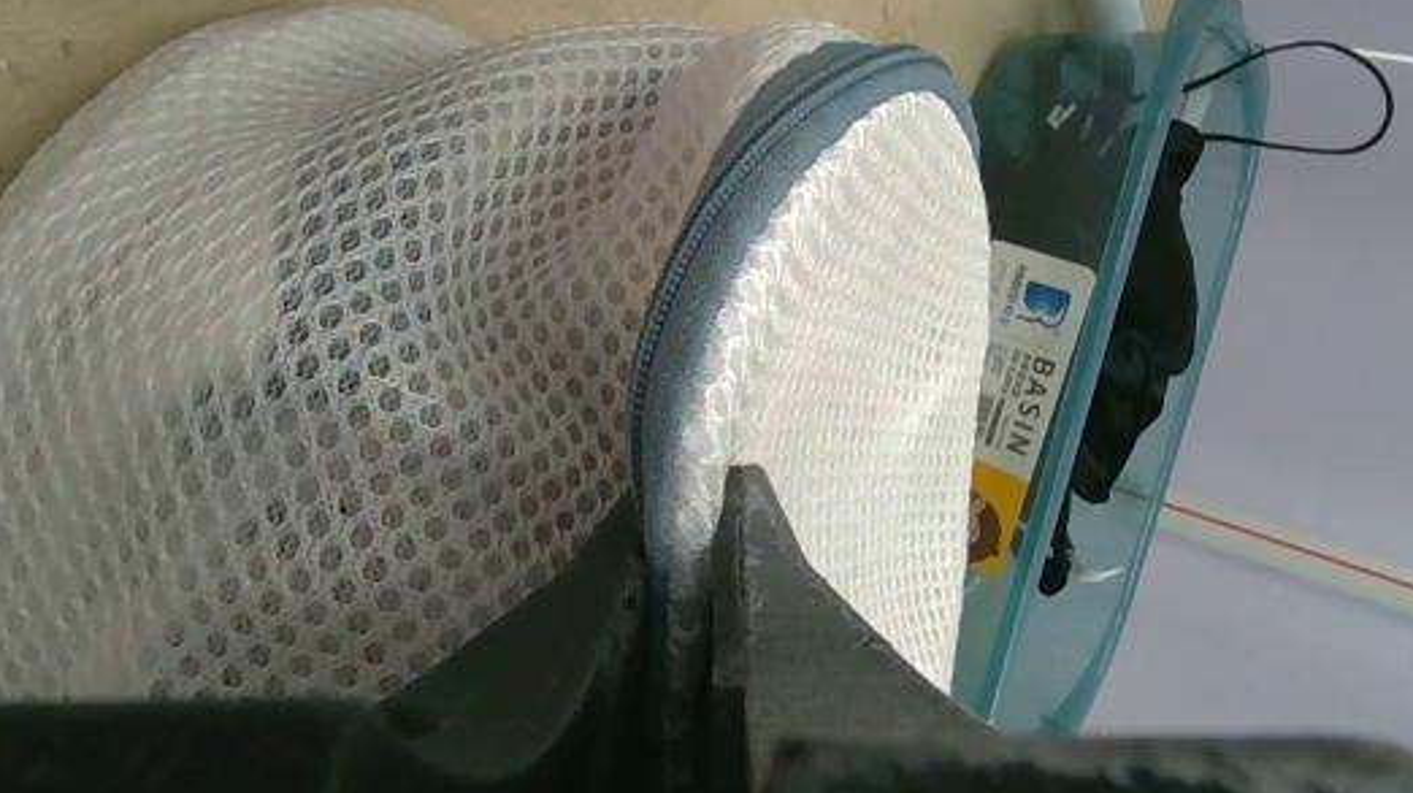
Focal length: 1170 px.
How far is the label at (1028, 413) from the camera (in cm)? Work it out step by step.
True size ≈ 10.2 cm
Edge pixels: (1019, 523), (1043, 257)
Apparent size = √((1043 - 1019)² + (523 - 257)²) = 267 px
Depth = focal length × true size / apparent size = 1170 × 10.2 / 267 = 44.7 cm
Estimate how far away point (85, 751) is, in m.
0.03
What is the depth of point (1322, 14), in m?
0.82
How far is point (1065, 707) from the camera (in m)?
0.60
